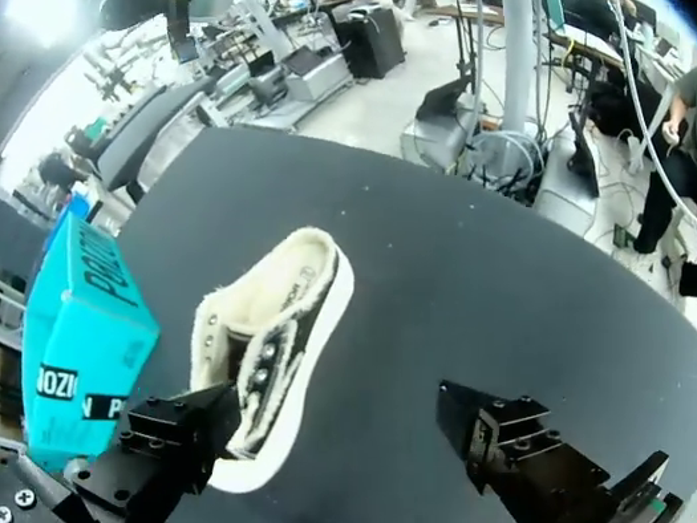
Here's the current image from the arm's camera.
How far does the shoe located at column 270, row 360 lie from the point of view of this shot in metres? 0.175
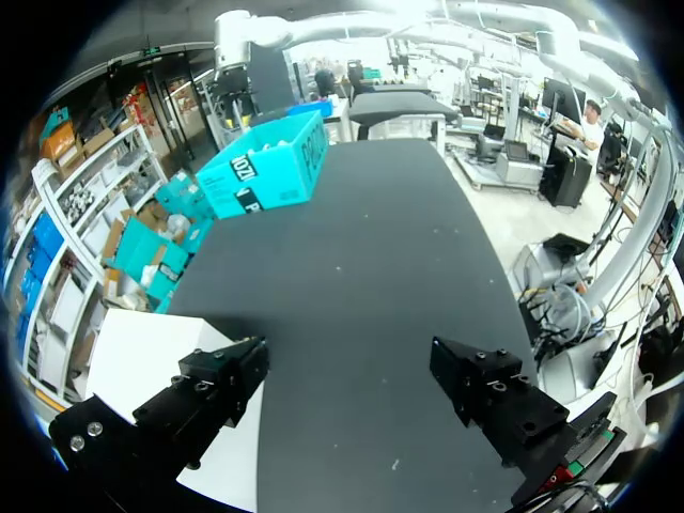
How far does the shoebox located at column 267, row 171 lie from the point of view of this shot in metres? 0.461
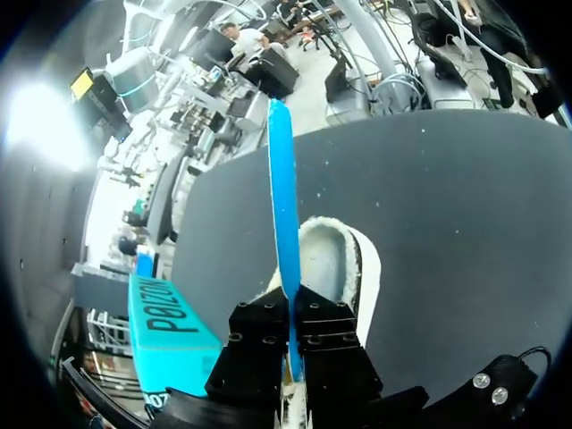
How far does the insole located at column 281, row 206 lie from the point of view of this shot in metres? 0.089
